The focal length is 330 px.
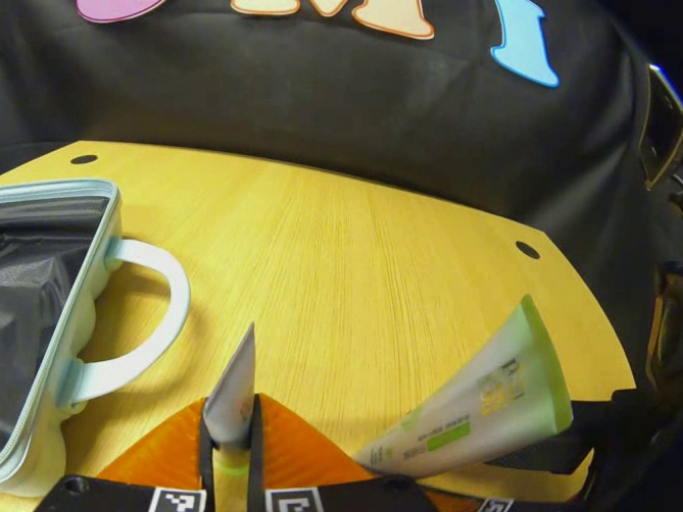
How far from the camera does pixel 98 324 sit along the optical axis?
0.193m

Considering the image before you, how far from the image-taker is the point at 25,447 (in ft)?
0.202

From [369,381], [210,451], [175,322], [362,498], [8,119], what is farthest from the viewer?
[8,119]

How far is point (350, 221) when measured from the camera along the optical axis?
1.424ft

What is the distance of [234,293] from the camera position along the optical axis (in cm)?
26.5

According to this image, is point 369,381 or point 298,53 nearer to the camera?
point 369,381

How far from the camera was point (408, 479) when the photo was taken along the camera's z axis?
7.0 centimetres

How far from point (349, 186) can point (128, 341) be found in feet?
1.463

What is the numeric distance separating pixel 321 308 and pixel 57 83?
2.535 ft

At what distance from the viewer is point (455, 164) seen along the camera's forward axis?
0.570 meters

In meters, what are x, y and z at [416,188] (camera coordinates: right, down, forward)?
(0.148, -0.144, 0.606)

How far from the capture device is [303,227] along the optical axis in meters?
0.391

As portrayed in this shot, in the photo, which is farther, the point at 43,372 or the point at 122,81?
the point at 122,81

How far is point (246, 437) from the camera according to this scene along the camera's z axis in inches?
3.94

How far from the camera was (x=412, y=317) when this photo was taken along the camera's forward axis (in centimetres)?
29.8

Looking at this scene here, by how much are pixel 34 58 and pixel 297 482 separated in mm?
923

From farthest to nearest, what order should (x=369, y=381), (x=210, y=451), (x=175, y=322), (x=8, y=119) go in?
(x=8, y=119), (x=369, y=381), (x=175, y=322), (x=210, y=451)

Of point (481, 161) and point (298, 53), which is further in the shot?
point (481, 161)

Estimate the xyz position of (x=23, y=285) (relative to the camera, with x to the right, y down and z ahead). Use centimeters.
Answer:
(-25.8, 2.6, 17.4)

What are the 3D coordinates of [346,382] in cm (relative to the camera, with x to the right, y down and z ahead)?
(0.8, 10.1, 21.8)

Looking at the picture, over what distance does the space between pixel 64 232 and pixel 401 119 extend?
537 millimetres

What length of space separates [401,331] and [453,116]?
1.490ft

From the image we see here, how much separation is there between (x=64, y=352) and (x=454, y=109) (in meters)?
0.636
